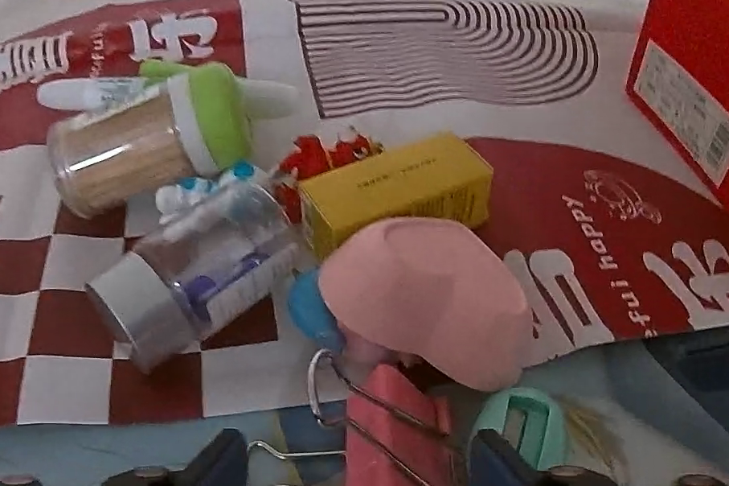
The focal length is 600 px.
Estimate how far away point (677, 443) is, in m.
0.193
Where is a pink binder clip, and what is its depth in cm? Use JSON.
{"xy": [401, 469], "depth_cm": 16.6}
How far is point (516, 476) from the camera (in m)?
0.112
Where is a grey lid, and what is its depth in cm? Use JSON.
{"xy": [147, 306], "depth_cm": 18.1}
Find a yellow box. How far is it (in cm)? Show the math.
Location: (393, 189)
Edge pixels: (302, 213), (492, 173)
Apparent span = √((492 - 302)² + (213 - 173)²) = 194 px
Real span ≈ 7.6 cm
Depth = focal length × real span / apparent span = 600 × 7.6 / 194 = 23.5 cm
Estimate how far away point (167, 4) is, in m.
0.422
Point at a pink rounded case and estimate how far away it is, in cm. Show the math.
Location: (423, 307)
Edge pixels: (318, 271), (533, 320)
Apparent span = √((533 - 318)² + (320 - 271)²) = 221 px
Real span ≈ 7.3 cm
Depth = focal length × real span / apparent span = 600 × 7.3 / 221 = 19.8 cm
